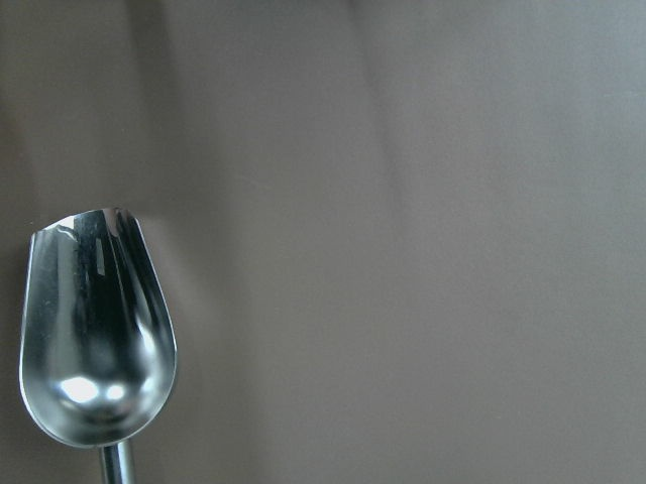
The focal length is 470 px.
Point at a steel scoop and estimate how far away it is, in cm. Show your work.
Pixel: (97, 345)
Edge pixels: (97, 210), (97, 446)
Size in pixels = 446 - 210 = 236 px
True size ≈ 14.8 cm
Distance = focal length · true size / size in pixels = 470 · 14.8 / 236 = 29.5 cm
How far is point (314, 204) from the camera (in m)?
0.323
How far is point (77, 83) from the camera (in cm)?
31.5
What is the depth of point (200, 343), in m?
0.325
